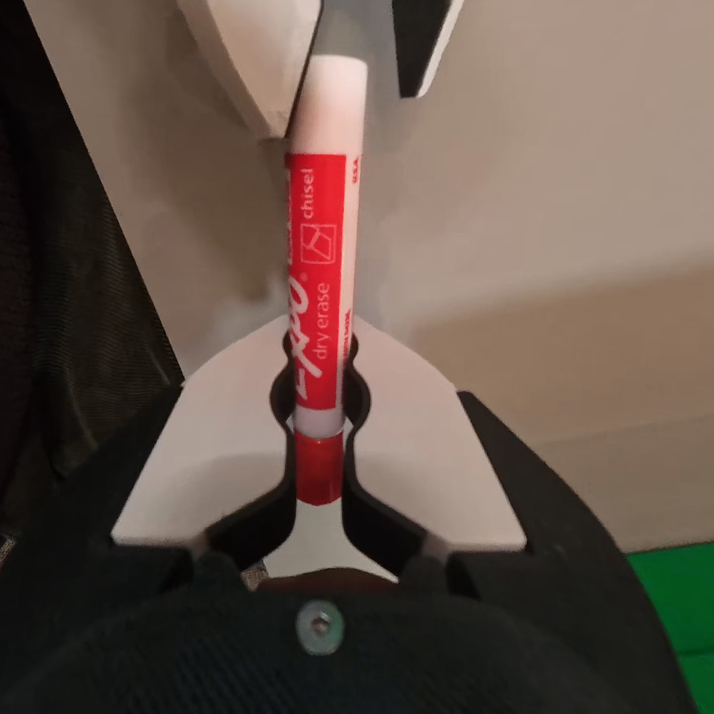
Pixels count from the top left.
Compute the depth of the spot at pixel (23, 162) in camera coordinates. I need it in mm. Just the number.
174
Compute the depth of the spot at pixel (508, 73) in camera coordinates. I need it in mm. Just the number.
141
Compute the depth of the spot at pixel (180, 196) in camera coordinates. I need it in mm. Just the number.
146
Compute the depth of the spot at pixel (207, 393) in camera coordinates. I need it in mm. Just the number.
91
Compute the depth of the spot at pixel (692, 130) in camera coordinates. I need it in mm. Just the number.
152
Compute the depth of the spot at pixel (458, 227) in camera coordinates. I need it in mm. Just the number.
158
